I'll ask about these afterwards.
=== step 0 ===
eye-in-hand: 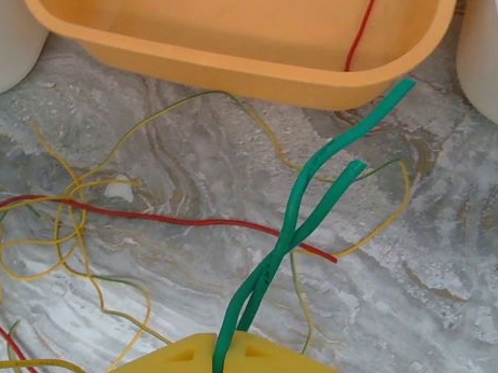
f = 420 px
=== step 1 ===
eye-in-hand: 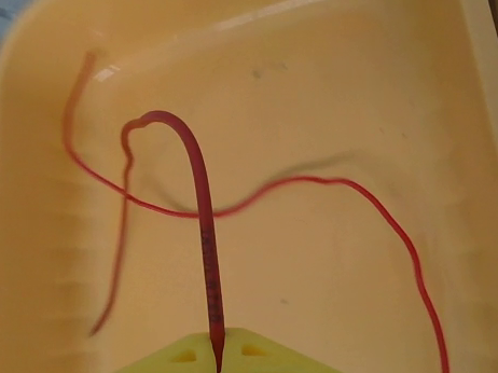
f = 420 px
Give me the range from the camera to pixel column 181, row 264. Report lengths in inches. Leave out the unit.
9.7
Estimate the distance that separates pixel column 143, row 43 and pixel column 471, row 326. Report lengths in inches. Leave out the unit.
9.2
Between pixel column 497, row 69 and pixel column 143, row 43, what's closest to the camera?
pixel column 497, row 69
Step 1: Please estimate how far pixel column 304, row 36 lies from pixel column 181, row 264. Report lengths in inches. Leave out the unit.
5.8
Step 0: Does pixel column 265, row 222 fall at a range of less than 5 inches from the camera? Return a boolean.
False
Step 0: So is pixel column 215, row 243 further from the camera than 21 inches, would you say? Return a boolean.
False
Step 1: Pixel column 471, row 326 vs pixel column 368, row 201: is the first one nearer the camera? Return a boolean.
True
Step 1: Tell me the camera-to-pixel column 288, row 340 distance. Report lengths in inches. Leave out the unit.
8.6
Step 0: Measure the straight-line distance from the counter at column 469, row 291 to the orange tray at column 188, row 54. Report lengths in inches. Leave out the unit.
8.2
